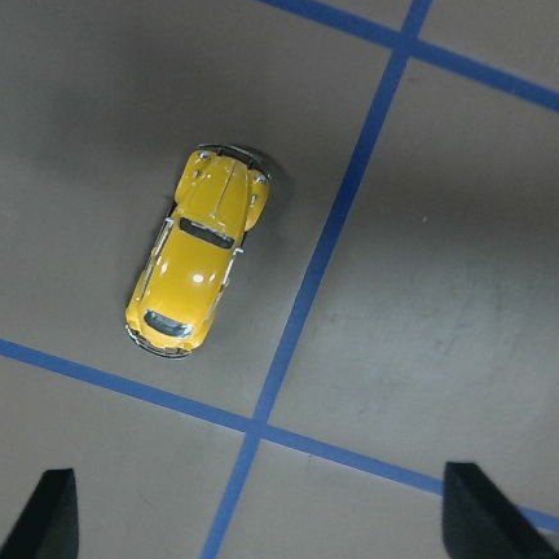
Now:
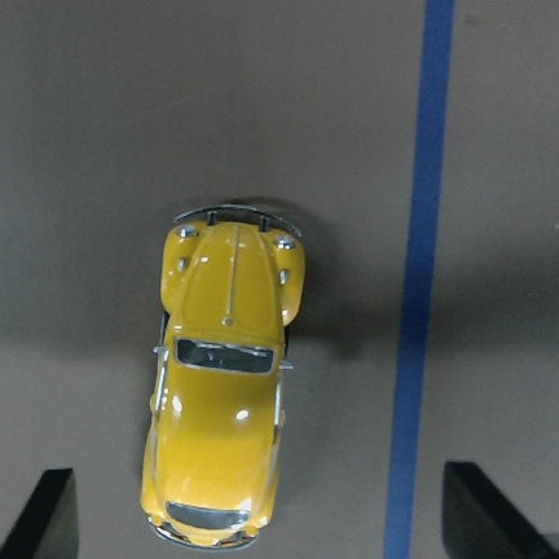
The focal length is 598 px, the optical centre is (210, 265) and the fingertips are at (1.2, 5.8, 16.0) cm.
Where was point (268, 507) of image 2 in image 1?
[202, 335]
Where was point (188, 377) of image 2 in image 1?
[181, 239]
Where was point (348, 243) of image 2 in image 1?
[298, 192]
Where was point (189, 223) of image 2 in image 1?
[206, 150]
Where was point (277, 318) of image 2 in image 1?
[242, 223]
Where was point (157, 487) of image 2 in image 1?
[141, 304]
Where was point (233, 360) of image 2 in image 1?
[210, 237]
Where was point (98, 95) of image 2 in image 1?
[173, 51]
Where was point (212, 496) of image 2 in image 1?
[175, 312]
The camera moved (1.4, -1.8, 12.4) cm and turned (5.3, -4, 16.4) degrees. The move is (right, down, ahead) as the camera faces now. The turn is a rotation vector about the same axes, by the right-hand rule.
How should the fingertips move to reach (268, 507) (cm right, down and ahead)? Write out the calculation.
Match in image 1: (202, 335)
Lens distortion: small
Without the rotation = (202, 335) rotated by (-5.3, 4, -16.4) degrees = (272, 385)
Disparity in y = 385 - 507 = -122 px
Pixels from centre = 385 - 265 = 120 px
Depth = (focal length * move down - pixels from centre * move ahead) / disparity = (598 * (-1.8) - 120 * 12.4) / (-122) = (-1076.4 - 1488) / (-122) = -2564.4 / (-122) = 21.0 cm
Right of the camera = (x - centre x) * depth / focal length = (268 - 210) * 21.0 / 598 = 2.0 cm
Down from the camera = (y - centre y) * depth / focal length = (507 - 265) * 21.0 / 598 = 8.5 cm
Offset = (right, down, depth) - fingertips = (2.0, 8.5, 21.0) - (1.2, 5.8, 16.0) = (0.8, 2.7, 5.0) cm
If I closed now, would that point be between the fingertips? no
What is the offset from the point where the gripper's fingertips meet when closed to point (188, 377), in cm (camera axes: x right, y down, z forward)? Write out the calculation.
Match in image 1: (181, 239)
Lens distortion: small
Without the rotation = (181, 239) rotated by (-5.3, 4, -16.4) degrees = (224, 297)
Disparity in y = 297 - 377 = -80 px
Pixels from centre = 297 - 265 = 32 px
Depth = (focal length * move down - pixels from centre * move ahead) / disparity = (598 * (-1.8) - 32 * 12.4) / (-80) = (-1076.4 - 396.8) / (-80) = -1473.2 / (-80) = 18.4 cm
Right of the camera = (x - centre x) * depth / focal length = (188 - 210) * 18.4 / 598 = -0.7 cm
Down from the camera = (y - centre y) * depth / focal length = (377 - 265) * 18.4 / 598 = 3.4 cm
Offset = (right, down, depth) - fingertips = (-0.7, 3.4, 18.4) - (1.2, 5.8, 16.0) = (-1.9, -2.4, 2.4) cm
If I closed now, would that point be between the fingertips? no
